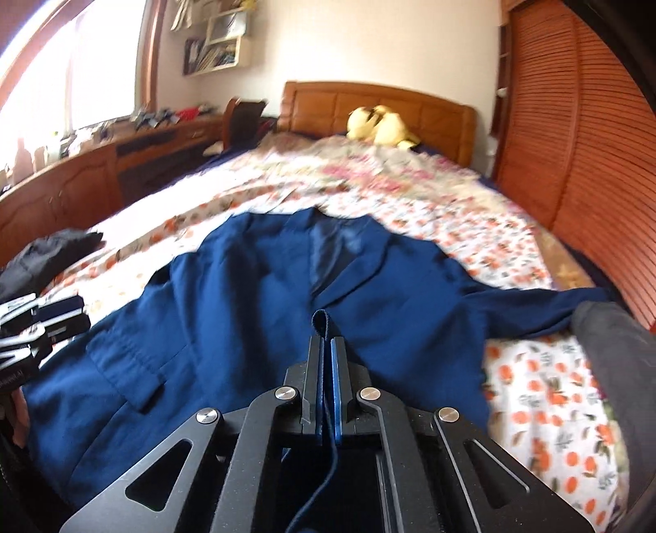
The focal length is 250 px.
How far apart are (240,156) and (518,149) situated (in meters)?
1.503

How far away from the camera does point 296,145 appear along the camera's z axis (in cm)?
143.6

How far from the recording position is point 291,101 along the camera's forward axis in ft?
5.037

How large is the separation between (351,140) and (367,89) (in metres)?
0.461

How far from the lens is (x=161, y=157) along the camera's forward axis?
1160mm

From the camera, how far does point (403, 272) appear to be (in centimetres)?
36.6

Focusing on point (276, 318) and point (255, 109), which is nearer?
point (276, 318)

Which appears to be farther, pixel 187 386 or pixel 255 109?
pixel 255 109

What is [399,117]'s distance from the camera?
4.850 feet

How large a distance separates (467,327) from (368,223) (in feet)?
0.942

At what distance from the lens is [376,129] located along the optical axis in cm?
144.3

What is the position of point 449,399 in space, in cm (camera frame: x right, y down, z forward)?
(11.2, 10.5, 20.5)

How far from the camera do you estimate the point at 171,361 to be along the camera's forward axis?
8.67 inches

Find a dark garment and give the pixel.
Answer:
(45, 254)

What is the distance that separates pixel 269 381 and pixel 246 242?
24.8cm

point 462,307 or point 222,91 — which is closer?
point 462,307

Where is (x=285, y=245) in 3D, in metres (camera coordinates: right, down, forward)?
(-0.069, -0.063, 0.420)

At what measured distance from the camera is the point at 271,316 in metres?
0.288
